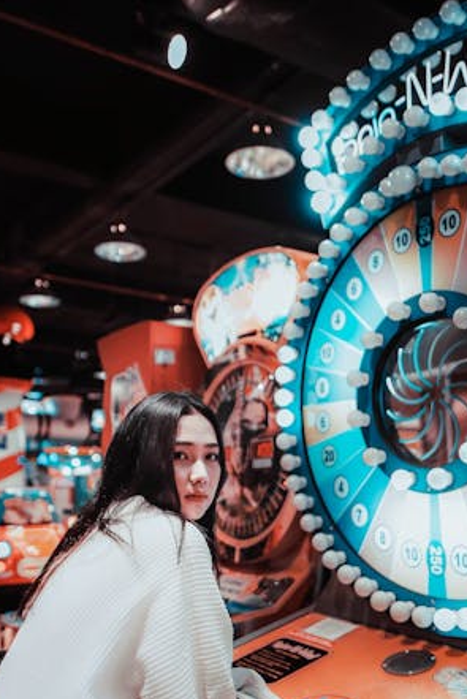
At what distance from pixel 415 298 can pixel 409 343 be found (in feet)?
0.49

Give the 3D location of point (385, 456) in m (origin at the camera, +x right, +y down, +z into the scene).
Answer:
(0.48, 0.34, 2.10)

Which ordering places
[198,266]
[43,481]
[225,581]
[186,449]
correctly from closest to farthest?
[186,449], [225,581], [198,266], [43,481]

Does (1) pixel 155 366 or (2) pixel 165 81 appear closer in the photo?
(1) pixel 155 366

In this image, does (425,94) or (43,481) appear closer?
(425,94)

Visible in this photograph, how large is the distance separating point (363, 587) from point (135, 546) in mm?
884

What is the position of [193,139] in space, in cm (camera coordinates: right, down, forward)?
(-33, -175, 588)

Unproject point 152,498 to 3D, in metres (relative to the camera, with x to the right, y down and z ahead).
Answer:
(-0.22, 0.41, 1.80)

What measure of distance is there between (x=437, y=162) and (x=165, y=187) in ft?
18.5

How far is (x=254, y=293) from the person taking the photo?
3505mm

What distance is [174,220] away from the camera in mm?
8476

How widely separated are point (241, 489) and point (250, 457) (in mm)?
163

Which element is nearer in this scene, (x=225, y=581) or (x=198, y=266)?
(x=225, y=581)

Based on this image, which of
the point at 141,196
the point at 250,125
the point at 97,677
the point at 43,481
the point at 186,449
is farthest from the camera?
the point at 43,481

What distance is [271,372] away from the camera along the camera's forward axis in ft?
10.6

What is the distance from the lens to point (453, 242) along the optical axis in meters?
2.01

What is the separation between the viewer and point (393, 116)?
2.25m

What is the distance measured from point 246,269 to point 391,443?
1679 mm

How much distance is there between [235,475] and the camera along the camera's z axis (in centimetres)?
332

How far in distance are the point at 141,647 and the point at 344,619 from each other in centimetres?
109

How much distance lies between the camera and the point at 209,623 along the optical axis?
1441mm

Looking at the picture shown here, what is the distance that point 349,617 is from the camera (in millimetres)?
2211

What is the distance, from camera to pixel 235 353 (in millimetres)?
3488
